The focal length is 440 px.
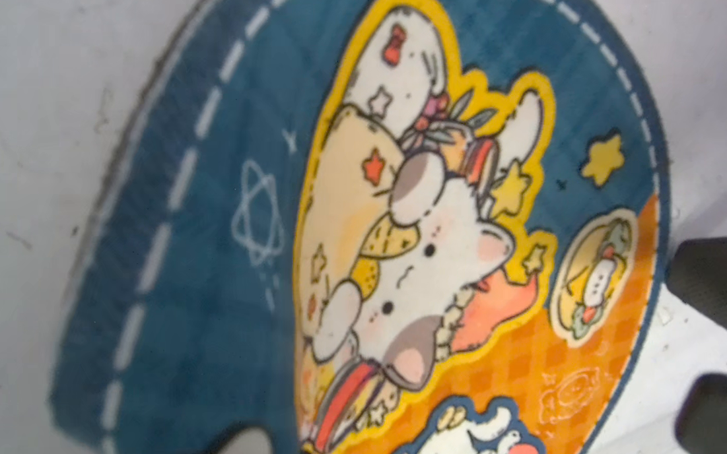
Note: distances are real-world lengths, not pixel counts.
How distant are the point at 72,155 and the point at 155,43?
2.2 cm

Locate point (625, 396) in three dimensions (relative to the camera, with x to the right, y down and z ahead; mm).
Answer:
(85, 53, 167)

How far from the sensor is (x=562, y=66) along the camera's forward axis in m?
0.10

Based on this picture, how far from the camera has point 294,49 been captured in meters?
0.07

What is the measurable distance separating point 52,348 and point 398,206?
0.07 metres

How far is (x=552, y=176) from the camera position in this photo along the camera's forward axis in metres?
0.12

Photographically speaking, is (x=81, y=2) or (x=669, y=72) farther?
(x=669, y=72)

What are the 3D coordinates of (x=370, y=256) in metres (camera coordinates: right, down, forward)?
(0.001, 0.006, 0.098)

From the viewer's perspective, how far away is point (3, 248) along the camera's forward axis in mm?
65

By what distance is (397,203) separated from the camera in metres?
0.10

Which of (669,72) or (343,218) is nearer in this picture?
(343,218)

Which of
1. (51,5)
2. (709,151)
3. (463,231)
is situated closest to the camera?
(51,5)

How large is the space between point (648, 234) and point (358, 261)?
8.9 cm

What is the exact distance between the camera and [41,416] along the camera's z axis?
0.249 feet

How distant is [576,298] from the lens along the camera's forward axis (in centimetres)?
13.5

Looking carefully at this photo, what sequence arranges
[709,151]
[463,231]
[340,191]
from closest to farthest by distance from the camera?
[340,191] < [463,231] < [709,151]

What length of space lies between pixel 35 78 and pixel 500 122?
89 mm

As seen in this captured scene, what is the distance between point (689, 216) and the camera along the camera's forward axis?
0.15 metres

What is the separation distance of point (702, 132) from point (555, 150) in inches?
2.09

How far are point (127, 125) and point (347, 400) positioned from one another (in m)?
0.08

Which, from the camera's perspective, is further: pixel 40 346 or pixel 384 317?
pixel 384 317

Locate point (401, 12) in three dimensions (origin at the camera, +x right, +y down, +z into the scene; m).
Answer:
(0.006, -0.036, 0.082)

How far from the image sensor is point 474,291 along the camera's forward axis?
117mm
